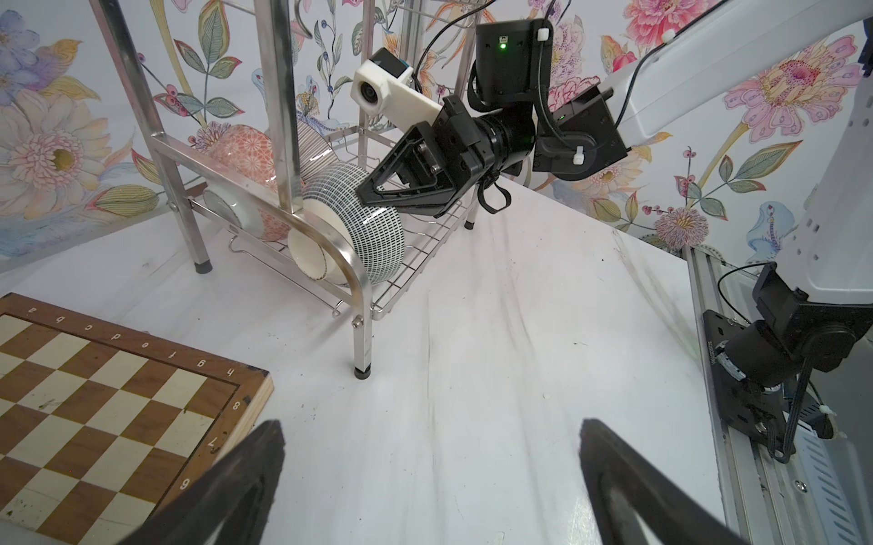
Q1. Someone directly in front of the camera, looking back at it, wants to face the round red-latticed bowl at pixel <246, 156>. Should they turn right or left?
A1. right

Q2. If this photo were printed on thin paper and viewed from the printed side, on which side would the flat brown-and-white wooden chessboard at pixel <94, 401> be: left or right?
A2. left

